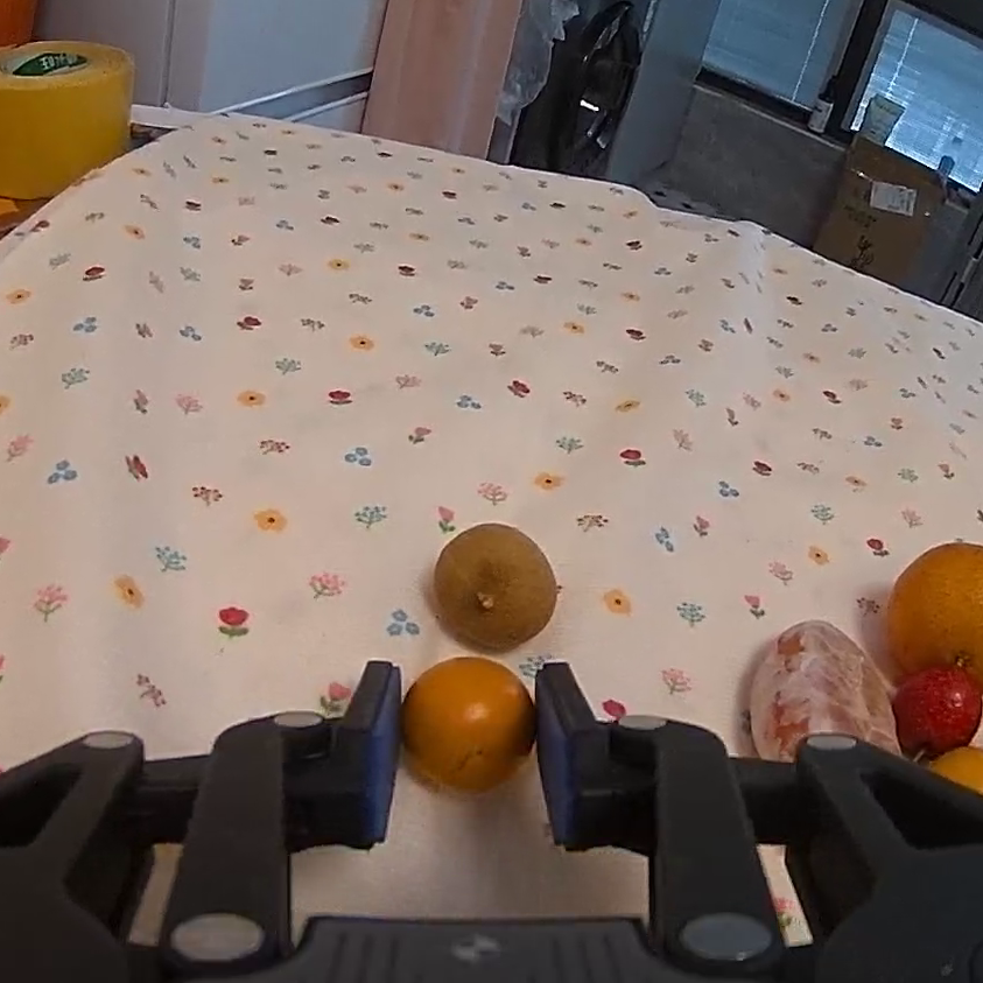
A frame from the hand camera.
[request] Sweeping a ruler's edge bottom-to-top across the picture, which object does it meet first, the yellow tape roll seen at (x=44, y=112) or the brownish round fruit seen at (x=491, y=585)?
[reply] The brownish round fruit
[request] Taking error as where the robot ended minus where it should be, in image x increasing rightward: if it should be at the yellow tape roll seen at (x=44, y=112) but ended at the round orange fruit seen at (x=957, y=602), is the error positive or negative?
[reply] Positive
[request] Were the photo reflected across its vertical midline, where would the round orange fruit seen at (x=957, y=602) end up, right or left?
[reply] Left
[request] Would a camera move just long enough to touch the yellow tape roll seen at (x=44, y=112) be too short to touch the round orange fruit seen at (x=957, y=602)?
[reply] No
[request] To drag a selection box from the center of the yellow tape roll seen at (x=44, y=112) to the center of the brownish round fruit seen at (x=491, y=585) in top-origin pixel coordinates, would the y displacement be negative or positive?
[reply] Positive
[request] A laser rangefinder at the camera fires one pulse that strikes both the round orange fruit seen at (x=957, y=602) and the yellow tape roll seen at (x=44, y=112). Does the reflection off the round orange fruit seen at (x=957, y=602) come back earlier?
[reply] Yes
